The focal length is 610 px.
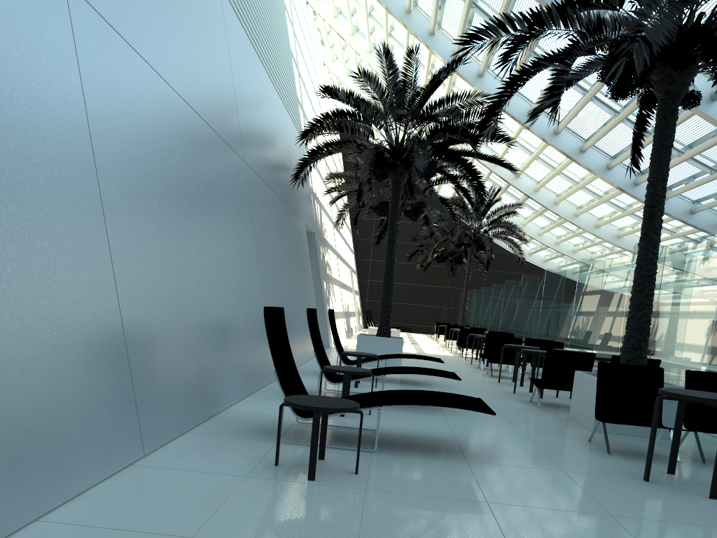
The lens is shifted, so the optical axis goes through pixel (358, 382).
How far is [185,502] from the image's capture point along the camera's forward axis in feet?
11.7

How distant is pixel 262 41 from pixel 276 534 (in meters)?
11.7

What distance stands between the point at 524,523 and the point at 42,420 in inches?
111

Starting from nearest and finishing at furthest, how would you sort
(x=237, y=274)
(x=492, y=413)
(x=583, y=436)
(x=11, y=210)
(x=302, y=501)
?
(x=11, y=210), (x=302, y=501), (x=492, y=413), (x=583, y=436), (x=237, y=274)

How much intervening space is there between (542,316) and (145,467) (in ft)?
43.1

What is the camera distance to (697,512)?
433 centimetres

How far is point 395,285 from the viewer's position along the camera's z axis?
37.8m

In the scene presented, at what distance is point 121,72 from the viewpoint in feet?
15.9

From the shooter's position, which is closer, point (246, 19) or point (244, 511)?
point (244, 511)

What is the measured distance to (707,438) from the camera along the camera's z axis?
7.27 metres

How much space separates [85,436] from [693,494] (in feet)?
14.7

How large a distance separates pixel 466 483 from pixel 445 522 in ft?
3.18

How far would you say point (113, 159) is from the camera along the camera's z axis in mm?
4503

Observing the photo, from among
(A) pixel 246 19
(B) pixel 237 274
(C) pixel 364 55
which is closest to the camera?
(B) pixel 237 274

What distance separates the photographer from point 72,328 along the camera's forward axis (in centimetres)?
365

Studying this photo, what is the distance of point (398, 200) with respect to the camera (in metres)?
13.2

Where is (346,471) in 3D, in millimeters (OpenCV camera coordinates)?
(-91, 662, 4537)

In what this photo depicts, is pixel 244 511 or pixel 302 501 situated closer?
pixel 244 511

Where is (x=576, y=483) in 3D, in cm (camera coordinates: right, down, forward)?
(172, 80, 482)

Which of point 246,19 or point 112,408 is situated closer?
point 112,408

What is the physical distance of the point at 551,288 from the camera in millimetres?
15465

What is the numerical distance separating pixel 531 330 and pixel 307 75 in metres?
11.5

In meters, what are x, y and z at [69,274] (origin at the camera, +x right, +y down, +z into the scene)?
(-1.75, -0.66, 3.69)
